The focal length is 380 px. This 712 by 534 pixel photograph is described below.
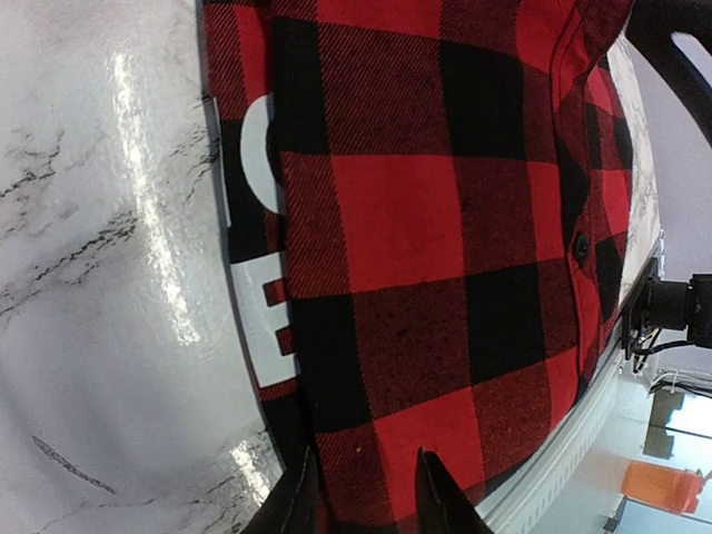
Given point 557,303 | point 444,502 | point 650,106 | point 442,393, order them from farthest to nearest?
point 650,106
point 557,303
point 442,393
point 444,502

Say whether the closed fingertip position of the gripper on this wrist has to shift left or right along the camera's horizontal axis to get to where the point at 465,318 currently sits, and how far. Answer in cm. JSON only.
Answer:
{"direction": "right", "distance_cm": 3.3}

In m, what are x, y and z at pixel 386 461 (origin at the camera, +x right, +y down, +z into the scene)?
(0.007, 0.059, 0.108)

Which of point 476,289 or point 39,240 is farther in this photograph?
point 476,289

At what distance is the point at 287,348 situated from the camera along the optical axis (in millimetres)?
102

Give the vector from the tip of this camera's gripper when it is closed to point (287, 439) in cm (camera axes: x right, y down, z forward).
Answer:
(-2.4, -0.2, 1.4)

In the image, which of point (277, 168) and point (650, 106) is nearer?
point (277, 168)

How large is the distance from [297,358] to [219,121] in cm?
6.8

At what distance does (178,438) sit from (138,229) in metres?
0.059

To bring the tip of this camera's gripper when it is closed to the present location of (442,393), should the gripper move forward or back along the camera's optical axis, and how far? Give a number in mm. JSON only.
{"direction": "forward", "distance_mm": 27}

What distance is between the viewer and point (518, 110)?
121 millimetres

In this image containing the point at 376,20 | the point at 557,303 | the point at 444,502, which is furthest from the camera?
the point at 557,303

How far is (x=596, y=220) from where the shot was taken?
167mm

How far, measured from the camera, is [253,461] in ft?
0.346

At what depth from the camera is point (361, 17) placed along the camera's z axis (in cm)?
9.3

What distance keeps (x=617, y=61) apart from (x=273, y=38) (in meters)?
0.476

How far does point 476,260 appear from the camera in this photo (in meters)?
0.121

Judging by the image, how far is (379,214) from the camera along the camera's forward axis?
0.346 feet

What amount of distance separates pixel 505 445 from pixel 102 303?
5.63 inches

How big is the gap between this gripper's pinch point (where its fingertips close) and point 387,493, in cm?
2.4

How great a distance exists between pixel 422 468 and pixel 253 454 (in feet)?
0.177

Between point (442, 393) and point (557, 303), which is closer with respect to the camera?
point (442, 393)

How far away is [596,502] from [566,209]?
0.495m

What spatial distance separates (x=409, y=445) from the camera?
0.368 ft

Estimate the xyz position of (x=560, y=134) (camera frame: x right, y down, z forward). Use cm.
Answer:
(8.3, -5.9, 13.5)

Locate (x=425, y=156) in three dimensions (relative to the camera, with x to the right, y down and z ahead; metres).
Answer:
(0.019, -0.035, 0.108)

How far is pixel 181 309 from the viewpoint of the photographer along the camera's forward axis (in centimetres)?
9.2
